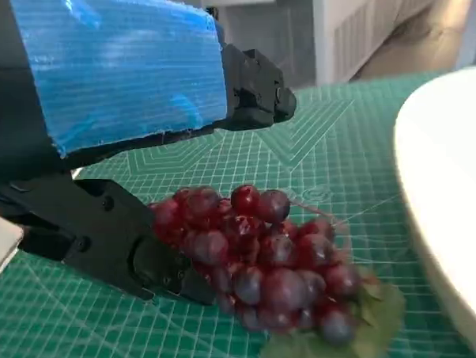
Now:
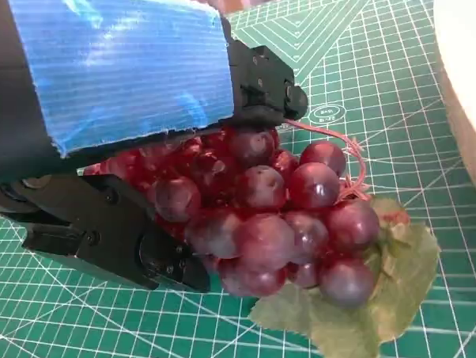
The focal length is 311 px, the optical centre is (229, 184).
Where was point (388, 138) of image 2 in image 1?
[363, 220]
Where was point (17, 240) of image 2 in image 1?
[31, 279]
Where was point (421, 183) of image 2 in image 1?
[387, 257]
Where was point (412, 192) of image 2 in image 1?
[381, 264]
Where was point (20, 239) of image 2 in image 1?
[37, 279]
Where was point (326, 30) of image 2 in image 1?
[315, 125]
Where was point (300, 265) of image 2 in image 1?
[300, 314]
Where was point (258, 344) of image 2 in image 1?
out of view
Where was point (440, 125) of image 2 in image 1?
[401, 213]
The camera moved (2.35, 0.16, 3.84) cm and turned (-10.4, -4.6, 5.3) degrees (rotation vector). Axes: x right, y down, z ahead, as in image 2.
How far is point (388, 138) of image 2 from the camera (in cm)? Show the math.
Same point in image 1: (363, 220)
Lens distortion: small
Without the rotation = (363, 220) rotated by (10.4, 4.6, -5.3) degrees = (394, 150)
Parallax in y = 150 − 138 = 12 px
Pixels from centre = 150 − 184 = -34 px
Depth = (focal length × move down − pixels from centre × move ahead) ÷ parallax = (311 × 0.16 − (-34) × 3.84) ÷ 12 = (49.76 − (-130.56)) ÷ 12 = 180.32 ÷ 12 = 15.0 cm
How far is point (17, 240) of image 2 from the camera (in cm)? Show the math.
Same point in image 1: (31, 279)
Lens distortion: small
Without the rotation = (31, 279) rotated by (10.4, 4.6, -5.3) degrees = (78, 232)
Parallax in x = 78 − 17 = 61 px
Pixels from centre = 78 − 229 = -151 px
Depth = (focal length × move right − pixels from centre × move ahead) ÷ parallax = (311 × 2.35 − (-151) × 3.84) ÷ 61 = (730.85 − (-579.84)) ÷ 61 = 1310.69 ÷ 61 = 21.5 cm
